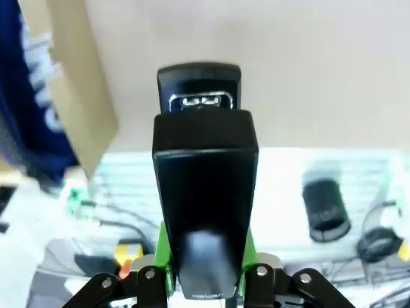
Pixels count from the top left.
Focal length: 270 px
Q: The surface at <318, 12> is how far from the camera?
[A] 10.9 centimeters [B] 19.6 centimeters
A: B
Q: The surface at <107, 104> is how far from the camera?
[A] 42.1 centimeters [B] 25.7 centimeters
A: B
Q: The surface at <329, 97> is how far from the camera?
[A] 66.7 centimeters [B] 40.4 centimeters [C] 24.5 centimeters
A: C
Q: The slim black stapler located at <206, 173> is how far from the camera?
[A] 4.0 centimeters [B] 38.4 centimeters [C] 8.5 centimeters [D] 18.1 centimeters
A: C
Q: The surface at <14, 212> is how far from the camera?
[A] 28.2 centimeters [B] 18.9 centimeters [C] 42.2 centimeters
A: C
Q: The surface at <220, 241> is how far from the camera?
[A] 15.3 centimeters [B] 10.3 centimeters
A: B
